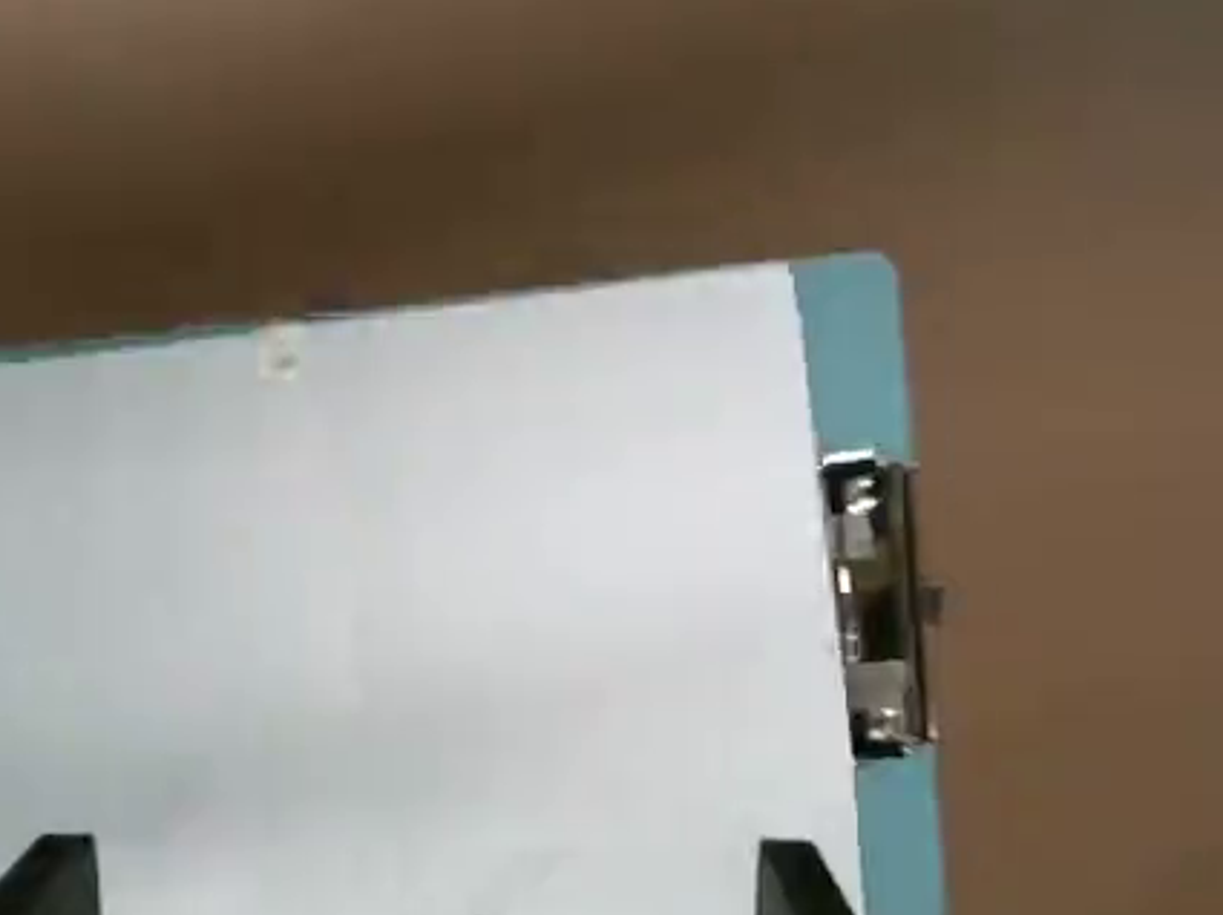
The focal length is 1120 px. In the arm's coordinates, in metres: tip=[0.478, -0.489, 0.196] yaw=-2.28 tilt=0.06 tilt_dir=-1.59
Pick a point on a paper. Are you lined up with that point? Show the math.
Paper: pixel (410, 634)
Spot straight below the gripper: (447, 602)
Gap right in the image ~ -0.011 m
Gap up in the image ~ -0.010 m
Image right, in the arm's axes = (cos(yaw), sin(yaw)) = (cos(-2.28), sin(-2.28)) = (-0.651, -0.759)
Image up, in the arm's axes = (-sin(yaw), cos(yaw)) = (0.759, -0.651)
Move = gap right * image right + gap up * image up = -0.011 * (-0.651, -0.759) + (-0.010) * (0.759, -0.651) = (0.000, 0.015) m
New position = tip + move = (0.478, -0.489) + (0.000, 0.015) = (0.478, -0.474) m
Distance to move = sqrt(0.000**2 + 0.015**2) = 0.015 m
Lined up (within 0.02 m)? 0.015 < 0.02, so yes
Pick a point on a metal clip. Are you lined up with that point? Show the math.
Metal clip: pixel (881, 599)
Spot straight below the gripper: (447, 602)
Gap right in the image ~ 0.136 m
Gap up in the image ~ 0.001 m
Image right, in the arm's axes = (cos(yaw), sin(yaw)) = (cos(-2.28), sin(-2.28)) = (-0.651, -0.759)
Image up, in the arm's axes = (-sin(yaw), cos(yaw)) = (0.759, -0.651)
Move = gap right * image right + gap up * image up = 0.136 * (-0.651, -0.759) + 0.001 * (0.759, -0.651) = (-0.088, -0.104) m
New position = tip + move = (0.478, -0.489) + (-0.088, -0.104) = (0.390, -0.593) m
Distance to move = sqrt((-0.088)**2 + (-0.104)**2) = 0.136 m
Lined up (within 0.02 m)? 0.136 >= 0.02, so no
